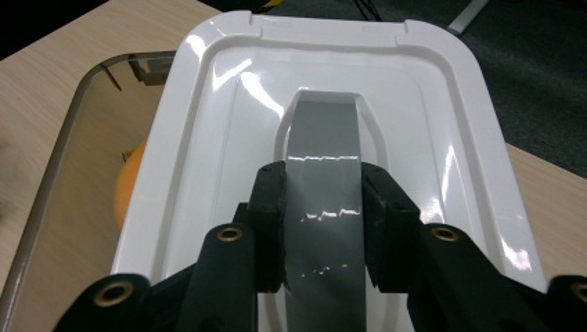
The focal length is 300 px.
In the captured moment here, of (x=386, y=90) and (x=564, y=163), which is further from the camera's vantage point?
(x=564, y=163)

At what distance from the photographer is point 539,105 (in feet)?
4.11

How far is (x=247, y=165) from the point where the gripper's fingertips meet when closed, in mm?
42

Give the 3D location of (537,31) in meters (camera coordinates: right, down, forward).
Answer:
(1.232, -0.678, 1.504)

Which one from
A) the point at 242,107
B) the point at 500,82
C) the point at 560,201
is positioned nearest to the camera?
the point at 242,107

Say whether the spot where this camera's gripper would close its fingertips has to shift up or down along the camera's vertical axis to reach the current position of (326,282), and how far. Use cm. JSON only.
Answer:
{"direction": "down", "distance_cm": 2.6}

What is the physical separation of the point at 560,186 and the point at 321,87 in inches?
13.06

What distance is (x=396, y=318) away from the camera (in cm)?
10.2

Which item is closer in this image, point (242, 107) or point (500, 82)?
point (242, 107)

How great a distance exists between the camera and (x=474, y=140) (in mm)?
145

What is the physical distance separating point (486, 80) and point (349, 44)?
1443 mm

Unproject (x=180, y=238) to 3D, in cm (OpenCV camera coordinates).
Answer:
(-4.4, 2.9, 11.7)

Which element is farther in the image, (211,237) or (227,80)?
(227,80)

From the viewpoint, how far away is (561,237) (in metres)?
0.30

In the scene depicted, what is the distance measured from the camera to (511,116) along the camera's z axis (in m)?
1.22

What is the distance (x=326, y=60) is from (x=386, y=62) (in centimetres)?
3.6

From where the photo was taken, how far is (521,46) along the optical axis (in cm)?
144.5

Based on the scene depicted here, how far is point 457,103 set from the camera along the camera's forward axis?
0.535 feet

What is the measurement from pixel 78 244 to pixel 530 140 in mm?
1440

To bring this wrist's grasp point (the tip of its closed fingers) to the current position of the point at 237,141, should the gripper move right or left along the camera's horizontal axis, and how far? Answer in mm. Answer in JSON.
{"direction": "left", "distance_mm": 36}

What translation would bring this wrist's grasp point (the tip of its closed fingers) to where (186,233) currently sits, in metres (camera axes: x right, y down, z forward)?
(-0.051, 0.020, 0.006)

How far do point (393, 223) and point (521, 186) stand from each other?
348 mm

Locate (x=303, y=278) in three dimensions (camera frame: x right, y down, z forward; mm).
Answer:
(3, 31, 82)

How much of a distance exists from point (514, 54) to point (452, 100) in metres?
1.65

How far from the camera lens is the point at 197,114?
0.526 feet

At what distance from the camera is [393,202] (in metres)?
0.07

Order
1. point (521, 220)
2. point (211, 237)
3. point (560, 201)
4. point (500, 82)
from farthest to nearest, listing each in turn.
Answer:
point (500, 82) > point (560, 201) > point (521, 220) > point (211, 237)
